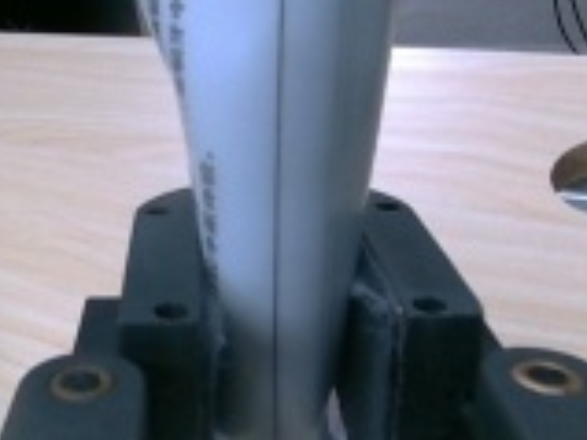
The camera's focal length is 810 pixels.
Prompt: Checking: how far is point (518,364) from my camera right now in centimetres? Digits only.
Response: 7.7

Prompt: What's the range from the camera to point (219,131) in centimetres? Digits only.
Response: 8.0

Prompt: Measure point (345,153) to point (16,360), straight line. I need it in centimetres. Digits only.
Response: 25.7

Prompt: Estimate the camera's range to point (522,127). I need it in centimetres. Digits only.
Response: 35.1

Prompt: Which sits in front relative to the camera, point (16,360) or point (31,97)?
Response: point (16,360)

Prompt: Depth of point (345,153) from the viewer in centimetres? Digits only.
Response: 8.1

Prompt: Estimate how far point (518,364) lies from point (31,97) in the physical scene. I need it in centimetres. Digits only.
Response: 44.0

